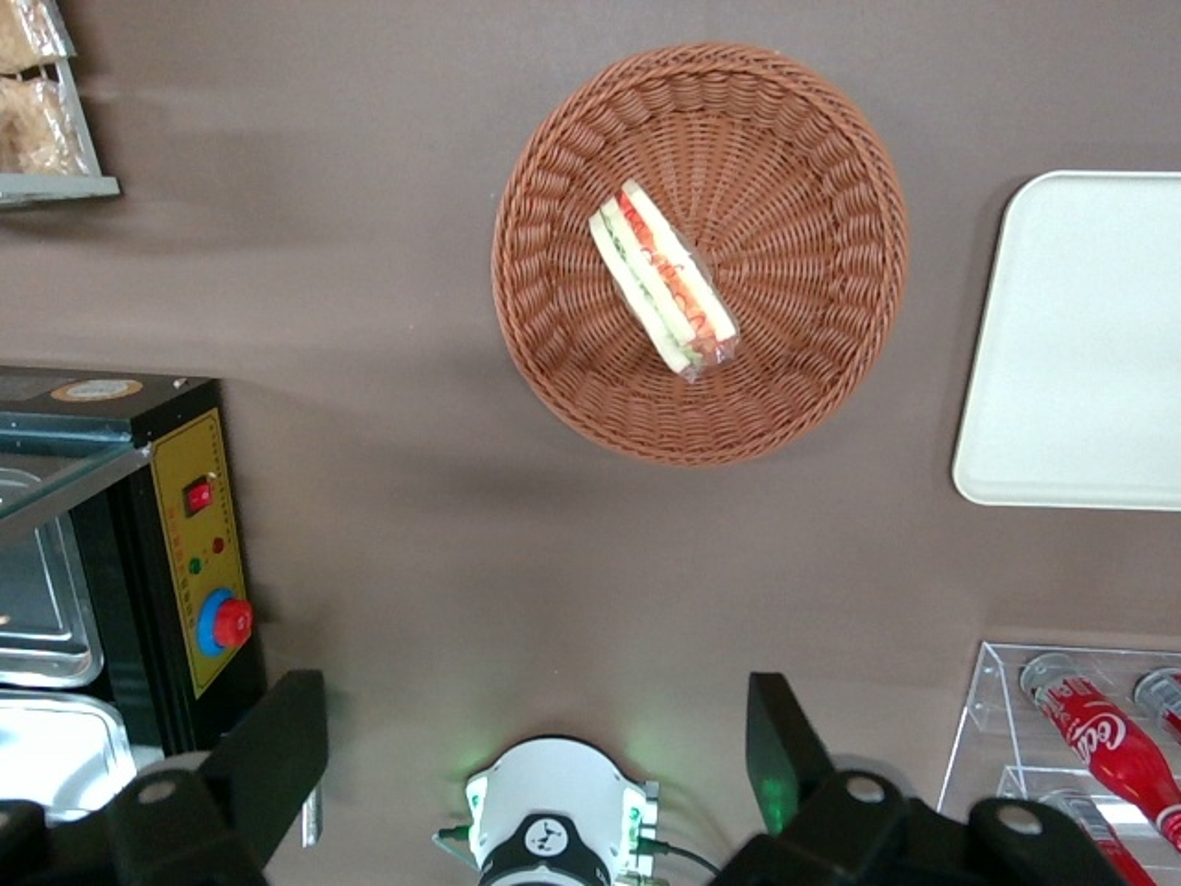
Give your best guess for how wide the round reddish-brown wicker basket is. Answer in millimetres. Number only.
290
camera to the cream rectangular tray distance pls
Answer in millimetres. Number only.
565
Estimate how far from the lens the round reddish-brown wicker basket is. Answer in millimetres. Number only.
558
